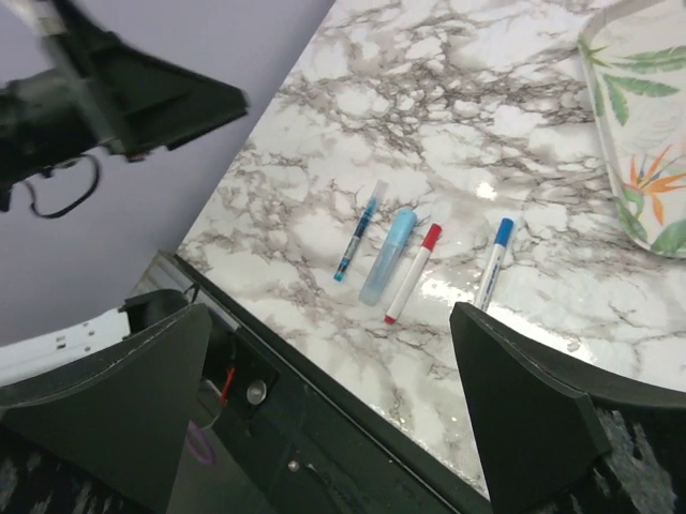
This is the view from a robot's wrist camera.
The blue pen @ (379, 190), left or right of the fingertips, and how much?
That's 5.3 centimeters right.
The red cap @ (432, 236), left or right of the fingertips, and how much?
That's 10.5 centimeters right.
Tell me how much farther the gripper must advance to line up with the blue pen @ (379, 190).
The blue pen @ (379, 190) is 34.0 centimeters ahead.
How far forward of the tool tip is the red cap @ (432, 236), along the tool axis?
24.2 centimeters along the approach axis.
